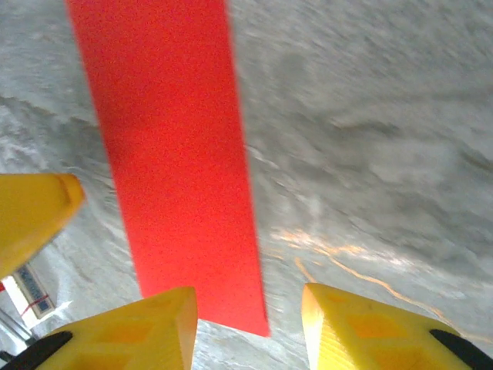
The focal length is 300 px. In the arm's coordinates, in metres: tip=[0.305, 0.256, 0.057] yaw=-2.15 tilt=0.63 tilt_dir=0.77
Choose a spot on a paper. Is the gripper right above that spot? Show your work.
Paper: pixel (173, 139)
Where the gripper would land: (306, 244)
Error right in the picture: about -0.071 m
Error up in the picture: about 0.039 m
Picture right, in the arm's axes = (cos(yaw), sin(yaw)) = (cos(-2.15), sin(-2.15)) = (-0.547, -0.837)
Picture up, in the arm's axes = (-sin(yaw), cos(yaw)) = (0.837, -0.547)
Move = error right * picture right + error up * picture up = -0.071 * (-0.547, -0.837) + 0.039 * (0.837, -0.547) = (0.071, 0.038) m
Goal = tip + move = (0.305, 0.256) + (0.071, 0.038) = (0.376, 0.294) m
Length of the move = sqrt(0.071^2 + 0.038^2) = 0.081 m
Lined up (within 0.02 m)? 0.081 >= 0.02, so no
